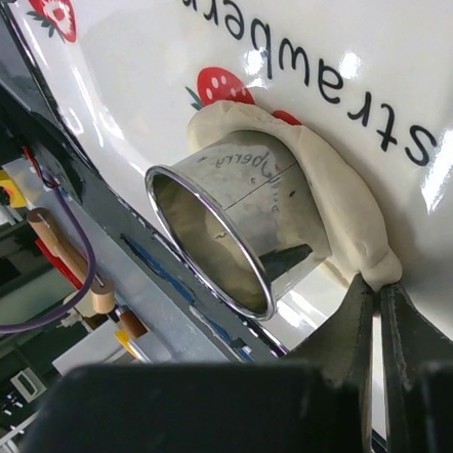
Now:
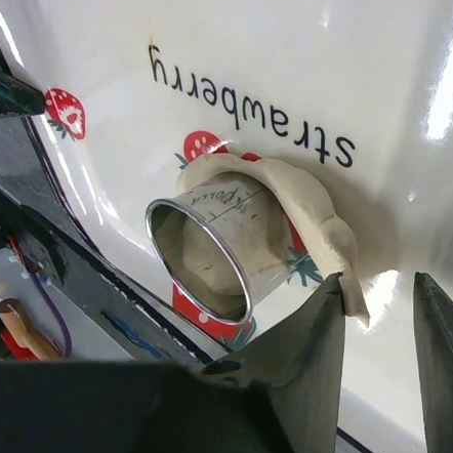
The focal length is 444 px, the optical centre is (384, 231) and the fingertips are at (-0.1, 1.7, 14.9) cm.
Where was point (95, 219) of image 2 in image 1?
[94, 139]
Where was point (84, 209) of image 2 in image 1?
[81, 126]
